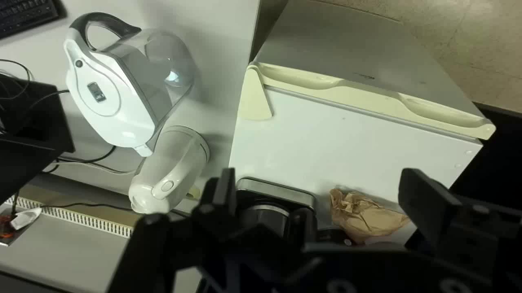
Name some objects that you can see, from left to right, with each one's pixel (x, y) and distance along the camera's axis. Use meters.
white electric kettle: [163, 178]; 0.703 m
white mini fridge: [334, 96]; 0.571 m
brown paper bag: [362, 218]; 0.638 m

